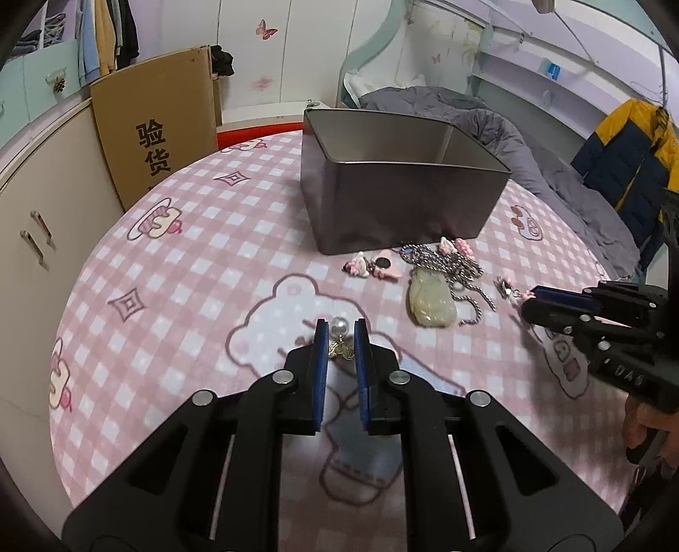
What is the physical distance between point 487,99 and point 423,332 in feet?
7.611

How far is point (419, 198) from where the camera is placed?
0.153 m

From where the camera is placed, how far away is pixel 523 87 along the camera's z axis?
1202 mm

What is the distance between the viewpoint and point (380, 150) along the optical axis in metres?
0.222

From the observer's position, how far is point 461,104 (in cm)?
125.3

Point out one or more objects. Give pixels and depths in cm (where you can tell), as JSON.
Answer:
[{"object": "green jade pendant", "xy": [431, 299], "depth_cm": 14.7}, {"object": "grey metal tin", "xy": [399, 200], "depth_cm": 15.0}, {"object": "tangled silver chain", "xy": [458, 272]}, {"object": "cardboard box", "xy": [157, 123], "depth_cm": 63.5}, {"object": "pink cartoon cloth", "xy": [191, 272], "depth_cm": 14.7}, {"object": "pearl earring", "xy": [340, 340], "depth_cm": 13.0}]

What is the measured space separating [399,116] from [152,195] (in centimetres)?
23.3

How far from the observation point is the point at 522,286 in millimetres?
175

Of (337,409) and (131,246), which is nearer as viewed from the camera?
(337,409)

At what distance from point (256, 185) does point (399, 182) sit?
13.1cm

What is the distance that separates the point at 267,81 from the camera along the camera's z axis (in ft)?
4.079

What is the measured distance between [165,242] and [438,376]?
0.197 m

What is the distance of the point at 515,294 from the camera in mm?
168

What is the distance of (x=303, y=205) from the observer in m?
0.201

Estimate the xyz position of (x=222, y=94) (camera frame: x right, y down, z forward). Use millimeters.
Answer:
(-695, -977, 1186)

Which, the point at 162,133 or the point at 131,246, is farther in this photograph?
the point at 162,133

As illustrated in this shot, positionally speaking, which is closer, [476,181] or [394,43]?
[476,181]

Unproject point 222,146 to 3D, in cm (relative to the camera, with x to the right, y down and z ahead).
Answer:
(-59.3, -57.2, 111.7)
